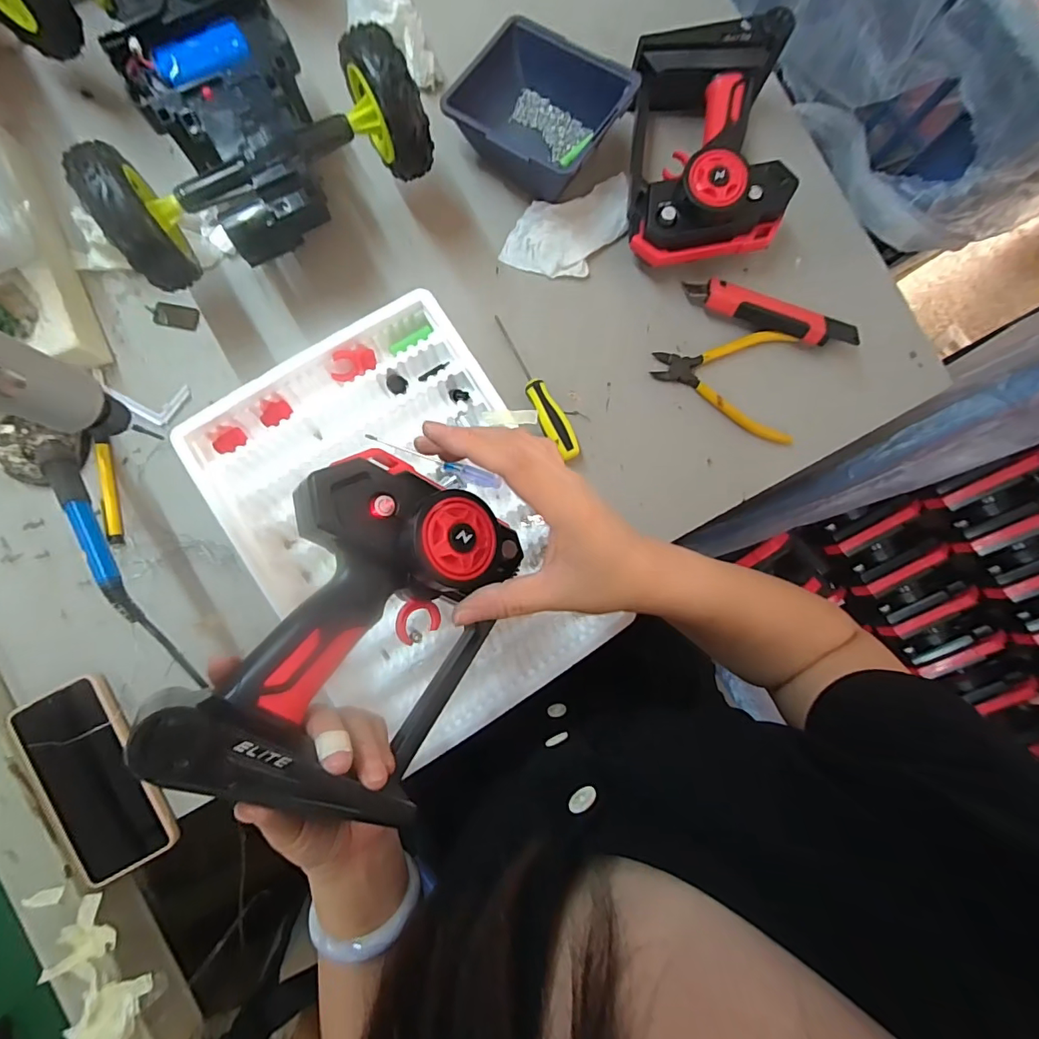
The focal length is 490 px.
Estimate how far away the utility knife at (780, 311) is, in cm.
47.3
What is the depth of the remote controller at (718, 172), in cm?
45.3
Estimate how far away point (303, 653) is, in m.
0.20
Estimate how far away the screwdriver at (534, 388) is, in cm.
46.1
